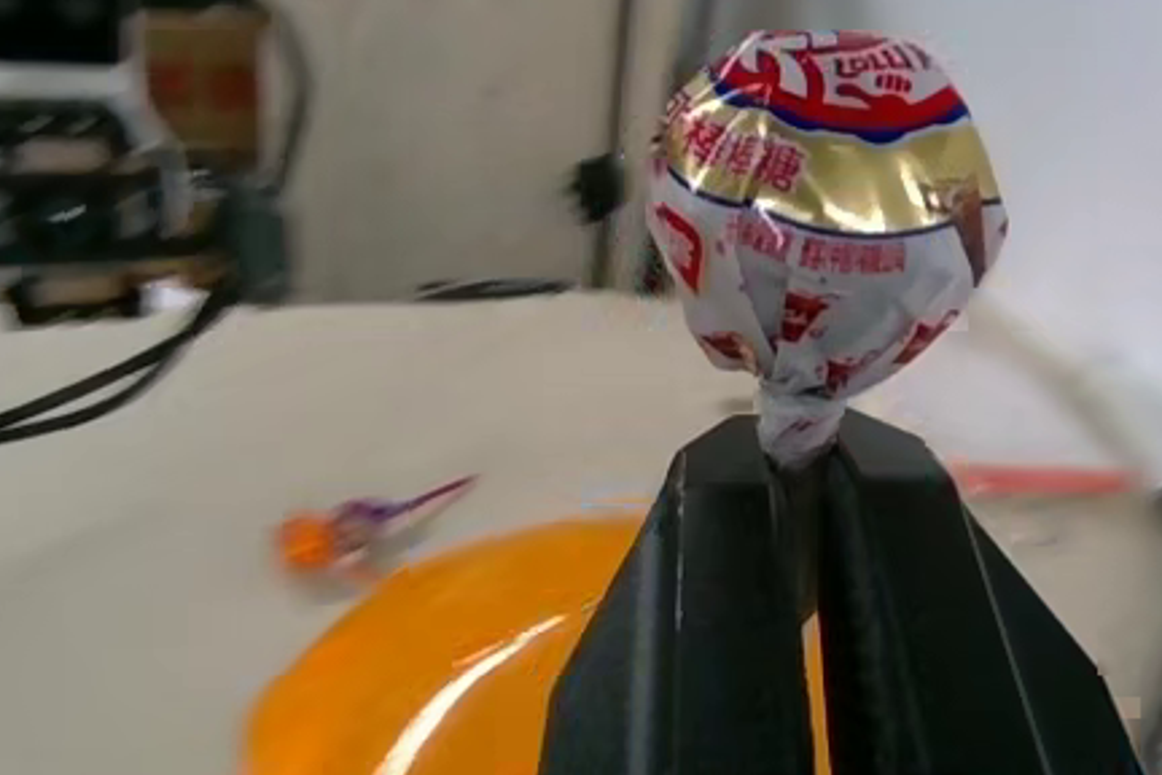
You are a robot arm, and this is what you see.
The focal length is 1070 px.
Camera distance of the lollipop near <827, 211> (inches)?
3.1

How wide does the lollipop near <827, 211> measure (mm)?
27

